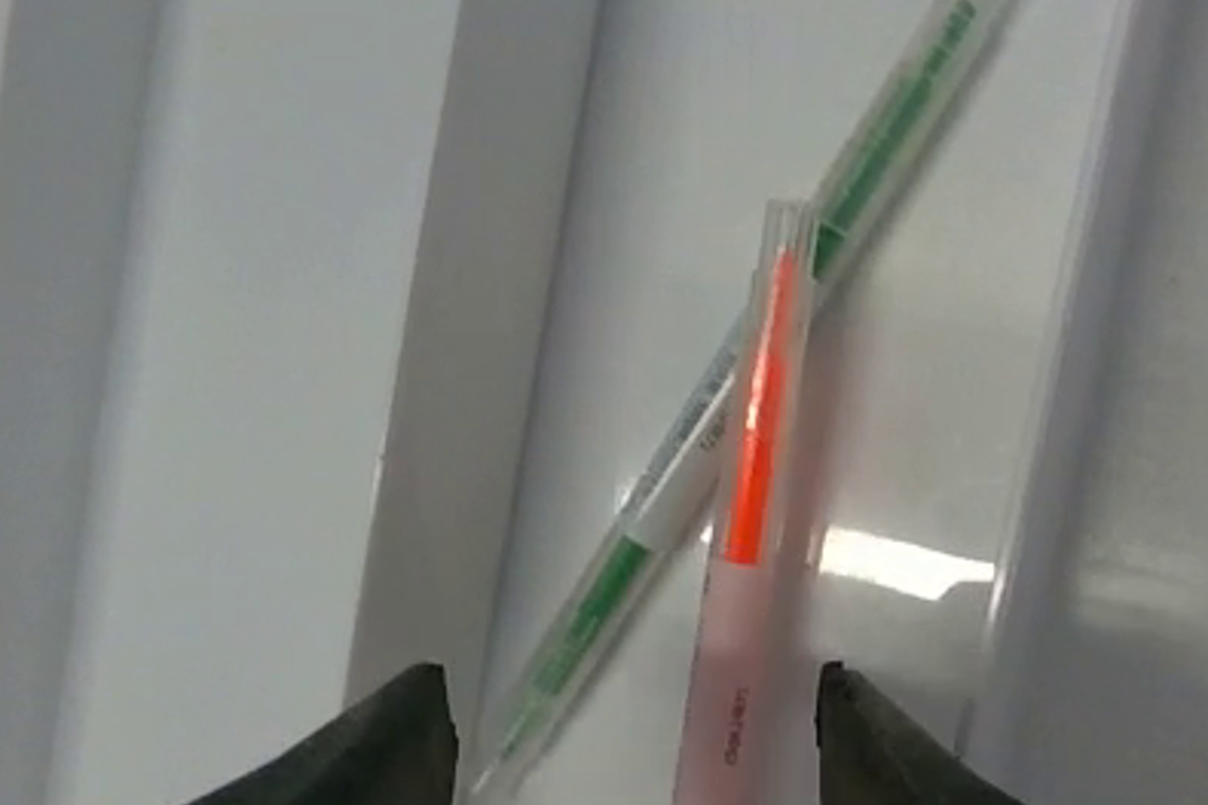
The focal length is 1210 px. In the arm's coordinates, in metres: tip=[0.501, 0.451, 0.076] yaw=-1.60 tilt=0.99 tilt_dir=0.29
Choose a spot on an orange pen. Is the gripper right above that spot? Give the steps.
Orange pen: pixel (723, 742)
Spot straight below the gripper: (750, 679)
Offset right in the picture ~ -0.005 m
Offset up in the picture ~ -0.009 m
Picture right, in the arm's axes = (cos(yaw), sin(yaw)) = (cos(-1.60), sin(-1.60)) = (-0.029, -1.000)
Picture up, in the arm's axes = (-sin(yaw), cos(yaw)) = (1.000, -0.029)
Move = offset right * picture right + offset up * picture up = -0.005 * (-0.029, -1.000) + (-0.009) * (1.000, -0.029) = (-0.009, 0.005) m
Goal = tip + move = (0.501, 0.451) + (-0.009, 0.005) = (0.492, 0.456) m
Length of the move = sqrt((-0.009)**2 + 0.005**2) = 0.010 m
Lined up (within 0.02 m)? 0.010 < 0.02, so yes
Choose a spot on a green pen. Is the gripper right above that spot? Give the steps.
Green pen: pixel (891, 136)
Spot straight below the gripper: (750, 679)
Offset right in the picture ~ 0.024 m
Offset up in the picture ~ 0.080 m
Picture right, in the arm's axes = (cos(yaw), sin(yaw)) = (cos(-1.60), sin(-1.60)) = (-0.029, -1.000)
Picture up, in the arm's axes = (-sin(yaw), cos(yaw)) = (1.000, -0.029)
Move = offset right * picture right + offset up * picture up = 0.024 * (-0.029, -1.000) + 0.080 * (1.000, -0.029) = (0.079, -0.026) m
Goal = tip + move = (0.501, 0.451) + (0.079, -0.026) = (0.580, 0.425) m
Length of the move = sqrt(0.079**2 + (-0.026)**2) = 0.083 m
Lined up (within 0.02 m)? 0.083 >= 0.02, so no
